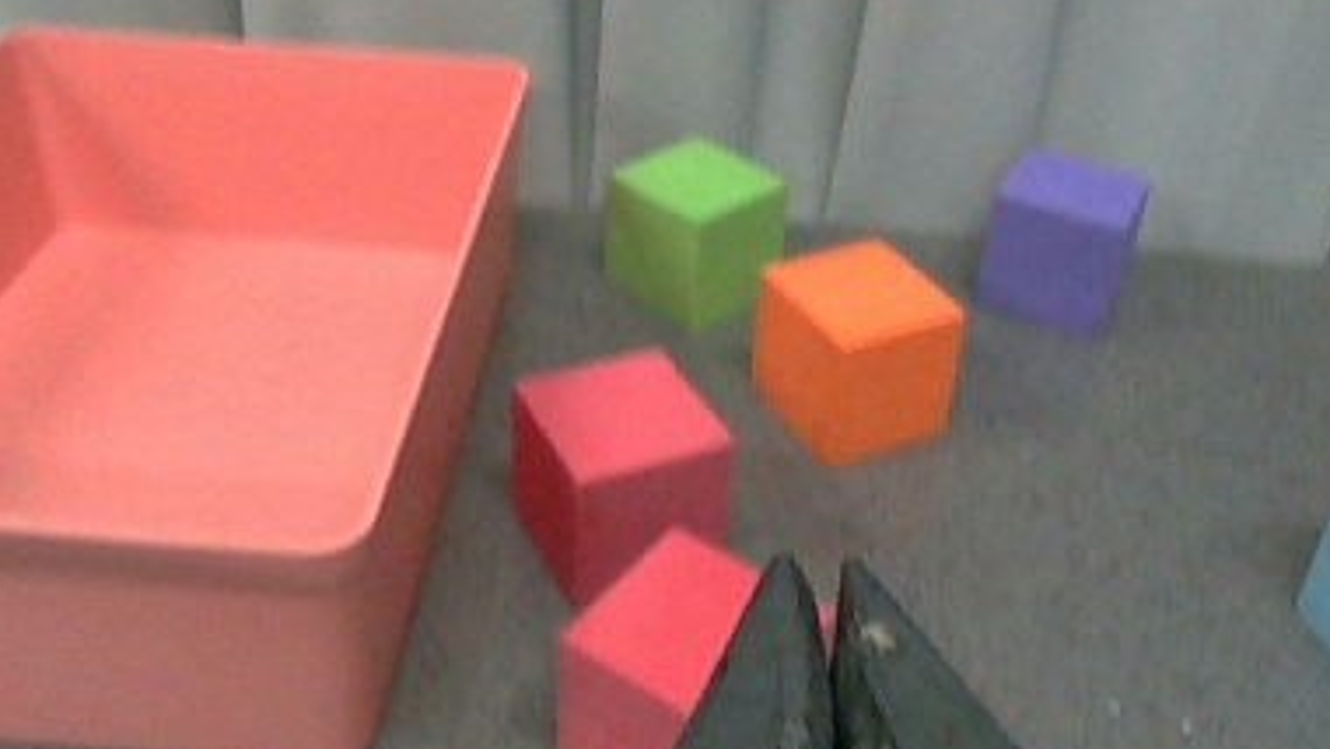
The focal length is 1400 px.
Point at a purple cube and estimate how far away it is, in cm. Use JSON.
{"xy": [1065, 211], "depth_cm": 63.3}
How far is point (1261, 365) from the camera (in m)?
0.647
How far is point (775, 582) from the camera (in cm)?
9.4
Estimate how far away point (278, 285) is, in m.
0.652
